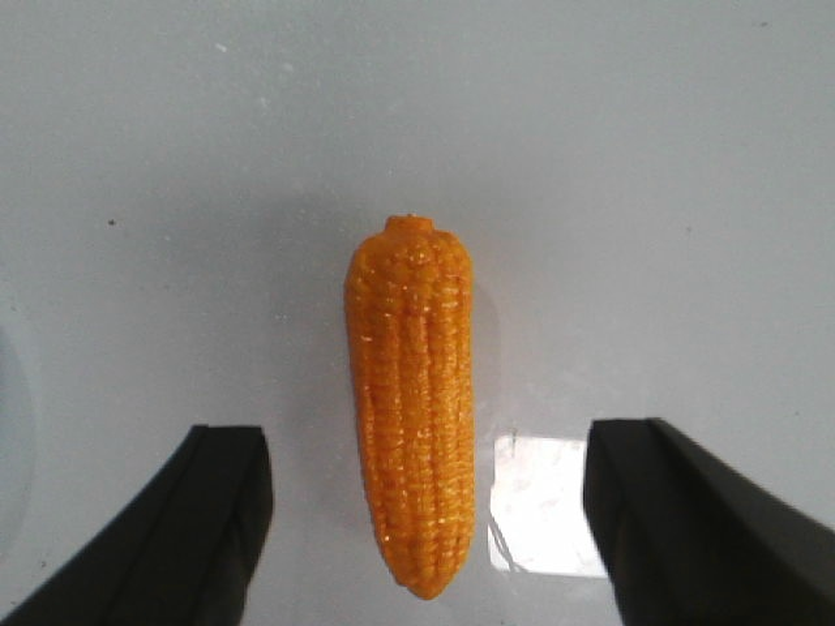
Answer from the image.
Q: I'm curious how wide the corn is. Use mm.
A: Maybe 39 millimeters.
